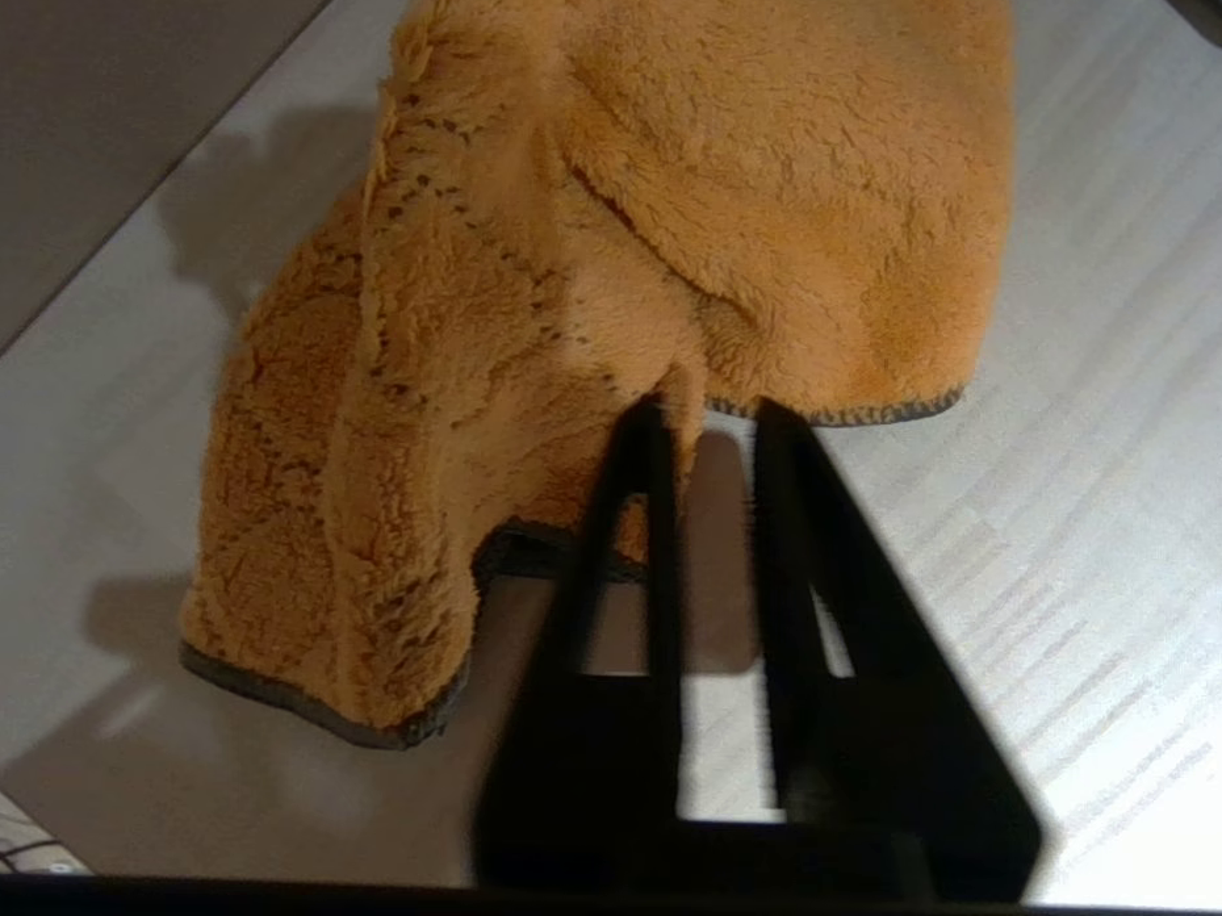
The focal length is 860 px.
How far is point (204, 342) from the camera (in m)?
0.185
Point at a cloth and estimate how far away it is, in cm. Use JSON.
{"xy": [679, 193], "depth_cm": 14.9}
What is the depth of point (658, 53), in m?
0.128
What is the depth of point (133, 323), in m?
0.184
